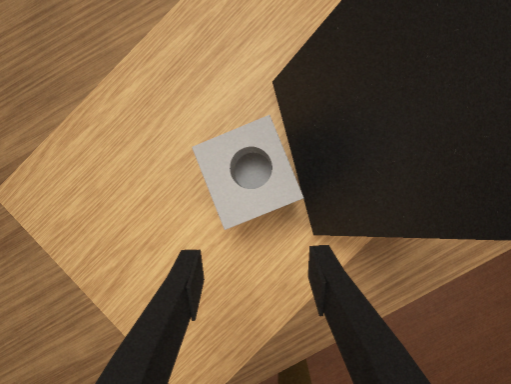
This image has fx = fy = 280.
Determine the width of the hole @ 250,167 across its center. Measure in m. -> 0.034 metres
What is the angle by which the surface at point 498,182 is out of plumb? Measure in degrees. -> 25°
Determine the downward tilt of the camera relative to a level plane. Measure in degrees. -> 87°
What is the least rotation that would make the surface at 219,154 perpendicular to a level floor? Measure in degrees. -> 90°
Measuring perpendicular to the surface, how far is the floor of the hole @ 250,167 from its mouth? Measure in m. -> 0.030 metres
